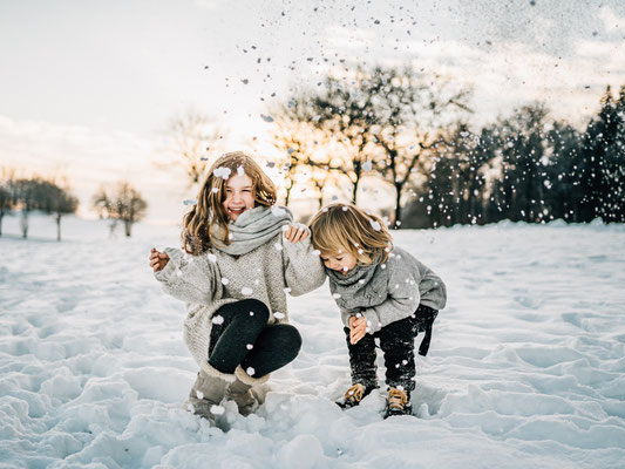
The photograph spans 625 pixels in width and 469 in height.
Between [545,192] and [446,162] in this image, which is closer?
[446,162]

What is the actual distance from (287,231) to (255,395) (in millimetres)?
981

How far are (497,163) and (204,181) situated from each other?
23.1m

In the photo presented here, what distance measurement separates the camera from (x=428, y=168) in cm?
2348

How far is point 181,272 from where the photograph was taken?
2.21 m

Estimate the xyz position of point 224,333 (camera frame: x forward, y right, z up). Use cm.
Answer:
(213, -43, -48)

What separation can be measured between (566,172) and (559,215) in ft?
10.4

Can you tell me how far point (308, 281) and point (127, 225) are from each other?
3662cm

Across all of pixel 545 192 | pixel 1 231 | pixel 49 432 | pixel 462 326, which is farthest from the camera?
pixel 1 231

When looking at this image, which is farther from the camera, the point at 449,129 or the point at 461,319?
the point at 449,129

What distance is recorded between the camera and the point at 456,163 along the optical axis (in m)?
25.2

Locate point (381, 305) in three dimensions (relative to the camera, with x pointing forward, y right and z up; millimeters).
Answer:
(2319, 373, -382)

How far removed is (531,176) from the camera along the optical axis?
92.5ft

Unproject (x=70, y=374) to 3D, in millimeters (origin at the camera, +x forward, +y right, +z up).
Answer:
(2860, -1573, -913)

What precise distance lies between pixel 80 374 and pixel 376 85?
12094mm

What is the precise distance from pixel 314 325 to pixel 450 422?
1974mm

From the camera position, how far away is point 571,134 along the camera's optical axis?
2406 centimetres

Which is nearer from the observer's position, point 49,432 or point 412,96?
point 49,432

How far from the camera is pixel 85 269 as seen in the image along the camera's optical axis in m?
7.89

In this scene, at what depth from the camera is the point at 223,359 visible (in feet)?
6.91

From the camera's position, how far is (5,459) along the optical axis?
1929 millimetres

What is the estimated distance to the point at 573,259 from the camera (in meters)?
7.33

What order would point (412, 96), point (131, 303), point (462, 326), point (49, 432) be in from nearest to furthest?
point (49, 432) → point (462, 326) → point (131, 303) → point (412, 96)
